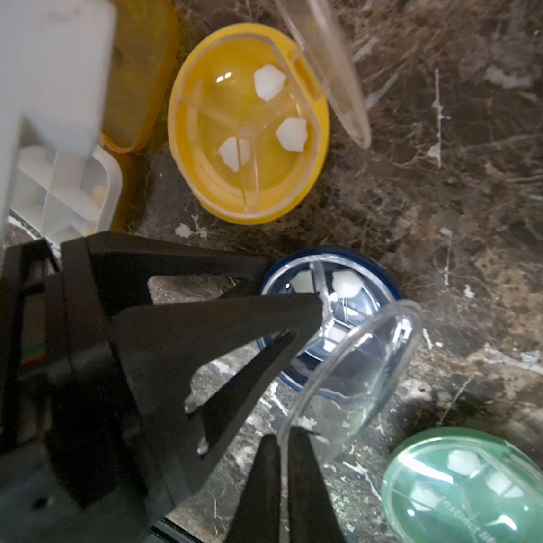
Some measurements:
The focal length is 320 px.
Input: For the shut green pillbox seen at [470, 486], what's the left/right correction for the gripper, in m? Return JSON. Positive means left.
Output: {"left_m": -0.090}
Input: How far should the hand move laterally to line up with the navy round pillbox seen at [372, 281], in m? Return JSON. Positive means left.
Output: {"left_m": -0.037}
Input: Given the wrist camera frame, should the end effector be moved up or down to point directly at the shut green pillbox seen at [470, 486]? Return JSON.
Output: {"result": "down"}
Input: 0.1 meters forward along the gripper axis — would that still leave it short of the navy round pillbox seen at [372, 281]? Return JSON.
Output: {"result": false}
